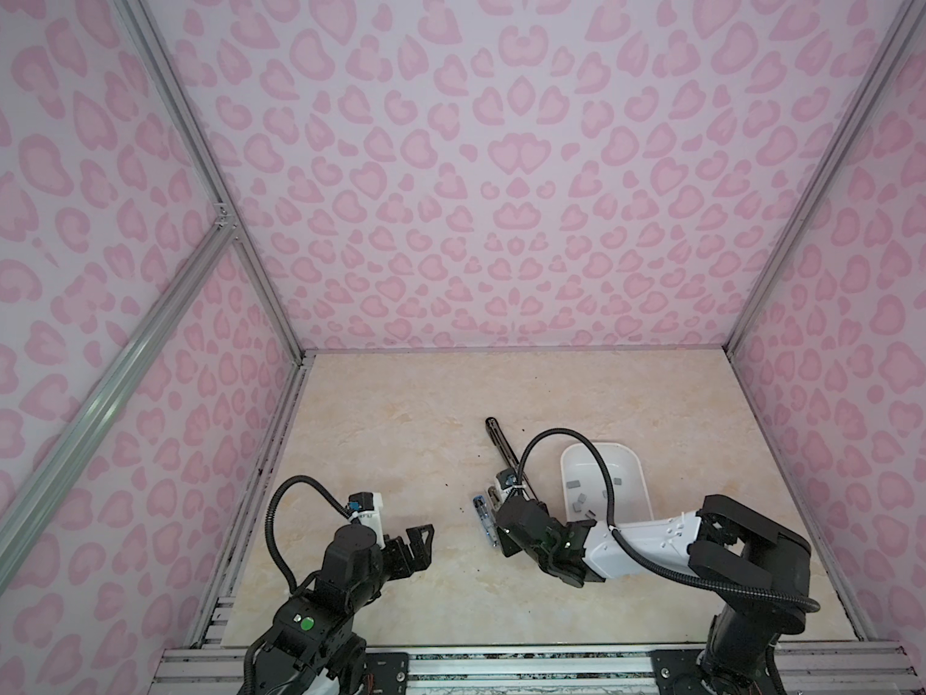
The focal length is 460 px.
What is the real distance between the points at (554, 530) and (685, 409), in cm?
58.6
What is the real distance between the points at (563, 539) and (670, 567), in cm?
17.6
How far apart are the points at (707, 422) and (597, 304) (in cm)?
39.1
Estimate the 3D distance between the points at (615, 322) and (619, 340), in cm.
6.5
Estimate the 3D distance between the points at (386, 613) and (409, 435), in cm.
38.5
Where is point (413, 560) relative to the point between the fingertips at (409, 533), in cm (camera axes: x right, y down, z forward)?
2.2, 1.4, -9.0
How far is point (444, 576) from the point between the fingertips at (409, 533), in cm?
12.0
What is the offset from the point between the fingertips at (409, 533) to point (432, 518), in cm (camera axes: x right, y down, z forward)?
2.6, 0.7, 12.1
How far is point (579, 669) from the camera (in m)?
0.767
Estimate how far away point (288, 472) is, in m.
1.014
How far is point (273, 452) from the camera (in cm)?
106.2
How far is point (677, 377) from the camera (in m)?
1.182
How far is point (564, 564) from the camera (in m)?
0.653
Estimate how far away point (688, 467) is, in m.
1.006
